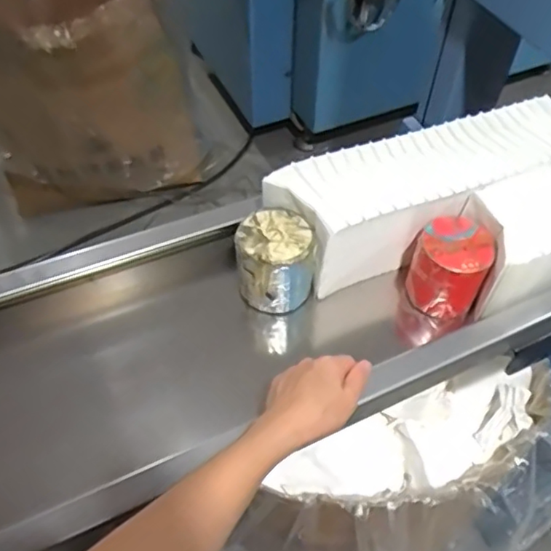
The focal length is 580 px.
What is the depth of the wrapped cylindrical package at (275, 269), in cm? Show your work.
Endpoints: (276, 208), (276, 316)
Physical span ~ 12.5 cm
Span in pixels = 316 - 208 = 108 px
Distance = focal length * physical span / span in pixels = 580 * 12.5 / 108 = 67.1 cm
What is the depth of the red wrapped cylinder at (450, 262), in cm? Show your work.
Endpoints: (471, 218), (423, 315)
Physical span ~ 12.8 cm
Span in pixels = sqrt((471 - 423)**2 + (315 - 218)**2) = 108 px
Distance = focal length * physical span / span in pixels = 580 * 12.8 / 108 = 68.7 cm
